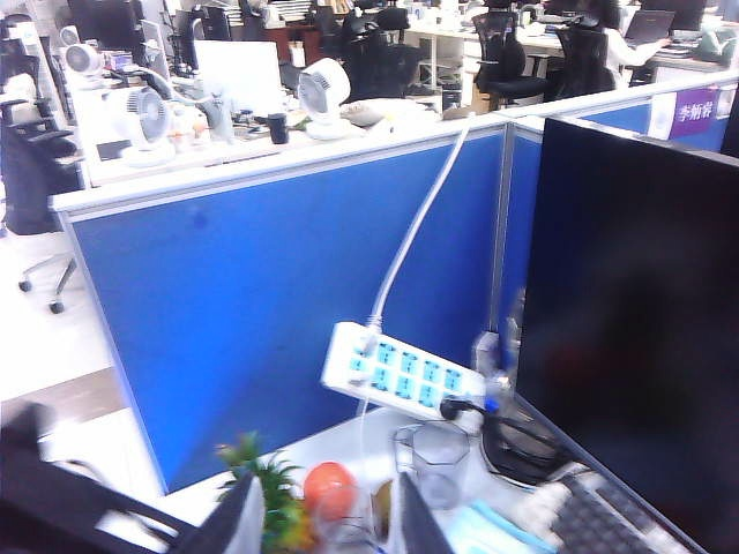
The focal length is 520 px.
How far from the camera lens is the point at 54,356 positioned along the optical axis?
218.7 cm

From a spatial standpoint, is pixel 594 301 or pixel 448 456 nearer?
pixel 594 301

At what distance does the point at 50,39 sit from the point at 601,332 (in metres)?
4.069

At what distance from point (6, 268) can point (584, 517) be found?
3202mm

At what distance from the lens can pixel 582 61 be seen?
3.644 metres

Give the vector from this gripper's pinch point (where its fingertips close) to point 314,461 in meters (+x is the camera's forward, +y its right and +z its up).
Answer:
(0.731, -0.088, -0.255)

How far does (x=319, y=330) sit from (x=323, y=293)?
6.3cm

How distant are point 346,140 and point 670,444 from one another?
6.601ft

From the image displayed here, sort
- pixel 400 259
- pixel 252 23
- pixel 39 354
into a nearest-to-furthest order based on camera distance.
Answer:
pixel 400 259 → pixel 39 354 → pixel 252 23

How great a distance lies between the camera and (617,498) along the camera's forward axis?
2.261 ft

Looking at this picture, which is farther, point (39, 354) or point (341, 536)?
point (39, 354)

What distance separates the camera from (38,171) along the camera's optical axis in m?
2.341

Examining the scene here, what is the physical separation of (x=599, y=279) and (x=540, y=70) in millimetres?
4157

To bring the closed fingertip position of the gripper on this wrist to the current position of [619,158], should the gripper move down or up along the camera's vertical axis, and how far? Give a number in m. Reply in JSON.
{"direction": "up", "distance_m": 0.133}

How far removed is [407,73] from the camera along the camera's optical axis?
3622 mm

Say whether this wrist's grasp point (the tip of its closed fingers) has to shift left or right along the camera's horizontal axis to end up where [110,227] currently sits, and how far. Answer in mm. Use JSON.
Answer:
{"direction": "left", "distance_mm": 273}

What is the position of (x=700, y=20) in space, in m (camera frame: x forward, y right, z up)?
(3.603, 2.227, 1.755)

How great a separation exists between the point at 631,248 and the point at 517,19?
416.5cm

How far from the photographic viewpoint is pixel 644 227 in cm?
43.0

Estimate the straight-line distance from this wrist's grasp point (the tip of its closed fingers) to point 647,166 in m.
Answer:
0.404

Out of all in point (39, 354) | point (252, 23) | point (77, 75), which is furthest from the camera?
point (252, 23)

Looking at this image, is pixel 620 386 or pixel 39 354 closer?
pixel 620 386

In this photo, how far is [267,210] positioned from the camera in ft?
2.078

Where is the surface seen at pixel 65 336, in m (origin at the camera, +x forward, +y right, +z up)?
(2.309, -1.360, -0.267)

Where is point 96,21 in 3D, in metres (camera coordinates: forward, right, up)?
(3.399, -1.807, 1.641)

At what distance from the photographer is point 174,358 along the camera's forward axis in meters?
0.672

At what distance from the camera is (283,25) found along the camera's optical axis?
16.440ft
